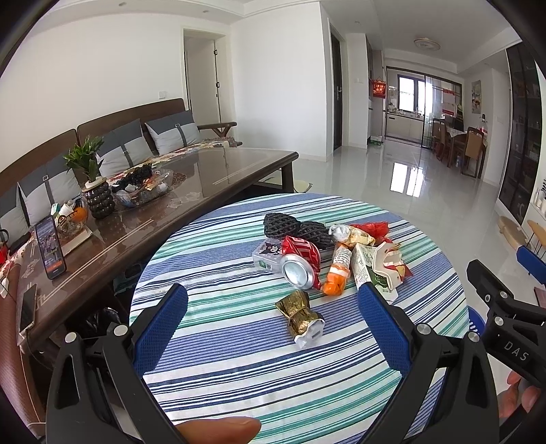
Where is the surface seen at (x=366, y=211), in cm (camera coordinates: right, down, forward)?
(26.9, -5.1, 55.7)

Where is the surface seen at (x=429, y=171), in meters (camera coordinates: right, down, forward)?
(2.414, -0.893, 2.486)

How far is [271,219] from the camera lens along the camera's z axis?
37.2 cm

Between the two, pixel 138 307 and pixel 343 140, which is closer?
pixel 138 307

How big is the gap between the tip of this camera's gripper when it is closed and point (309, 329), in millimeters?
152

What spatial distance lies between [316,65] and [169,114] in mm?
1802

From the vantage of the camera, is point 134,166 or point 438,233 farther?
point 134,166

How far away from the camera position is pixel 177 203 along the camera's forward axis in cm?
59.4

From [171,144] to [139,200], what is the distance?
149.5 centimetres

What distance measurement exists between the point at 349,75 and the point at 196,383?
4081 millimetres

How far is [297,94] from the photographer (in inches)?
88.32

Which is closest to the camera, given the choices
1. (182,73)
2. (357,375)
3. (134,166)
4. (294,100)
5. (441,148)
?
(357,375)

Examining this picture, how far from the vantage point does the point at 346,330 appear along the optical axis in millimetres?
266

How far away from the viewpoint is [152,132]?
1.66m

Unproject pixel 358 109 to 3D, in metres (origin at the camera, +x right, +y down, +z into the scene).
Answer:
(1.515, -2.106, 3.042)

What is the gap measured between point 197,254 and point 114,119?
1921 millimetres

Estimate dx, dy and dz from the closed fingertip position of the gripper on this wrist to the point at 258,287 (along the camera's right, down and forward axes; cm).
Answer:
(-2.4, 6.5, 22.0)

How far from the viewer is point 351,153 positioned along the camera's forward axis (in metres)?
3.05

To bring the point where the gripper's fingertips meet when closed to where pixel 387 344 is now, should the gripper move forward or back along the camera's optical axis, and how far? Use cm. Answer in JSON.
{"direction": "back", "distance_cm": 6.0}

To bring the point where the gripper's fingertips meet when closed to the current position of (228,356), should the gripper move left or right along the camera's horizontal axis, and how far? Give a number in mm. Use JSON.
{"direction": "left", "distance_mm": 58}

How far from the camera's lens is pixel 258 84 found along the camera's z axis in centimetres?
237.2

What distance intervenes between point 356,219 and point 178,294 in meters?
0.51

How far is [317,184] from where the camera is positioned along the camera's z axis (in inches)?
76.70

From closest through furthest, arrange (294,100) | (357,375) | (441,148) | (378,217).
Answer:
(357,375)
(378,217)
(294,100)
(441,148)

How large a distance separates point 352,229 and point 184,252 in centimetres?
35.4

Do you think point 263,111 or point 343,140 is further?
point 343,140

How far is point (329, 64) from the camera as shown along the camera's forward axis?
1968mm
